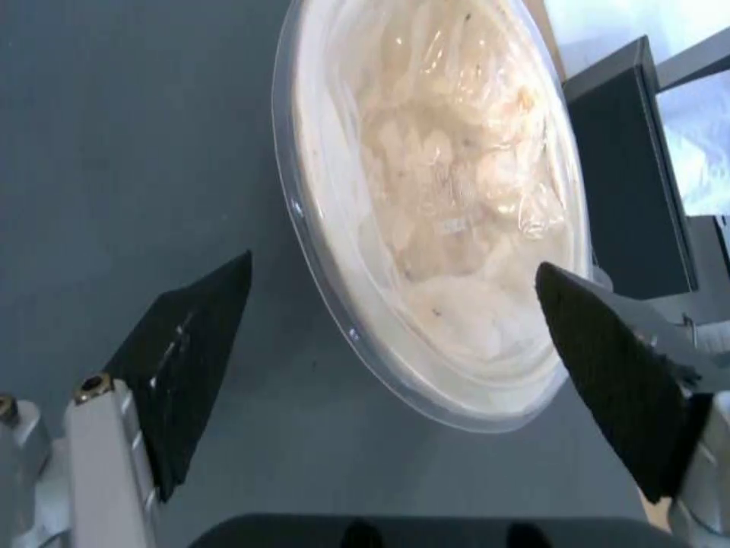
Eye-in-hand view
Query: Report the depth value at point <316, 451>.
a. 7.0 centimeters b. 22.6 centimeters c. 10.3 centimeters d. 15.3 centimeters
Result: d.
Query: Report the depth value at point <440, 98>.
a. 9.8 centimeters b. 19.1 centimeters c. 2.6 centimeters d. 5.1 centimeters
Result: b.
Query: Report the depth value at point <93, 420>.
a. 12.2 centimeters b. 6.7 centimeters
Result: b.
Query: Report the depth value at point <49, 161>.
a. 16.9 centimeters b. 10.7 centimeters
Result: b.
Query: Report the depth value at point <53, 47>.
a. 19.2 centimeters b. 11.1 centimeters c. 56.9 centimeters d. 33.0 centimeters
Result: b.
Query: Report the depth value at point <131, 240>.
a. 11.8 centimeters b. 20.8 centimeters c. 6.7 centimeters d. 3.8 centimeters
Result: a.
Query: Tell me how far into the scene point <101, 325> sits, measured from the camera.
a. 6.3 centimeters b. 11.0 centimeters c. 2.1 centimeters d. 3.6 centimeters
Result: b.
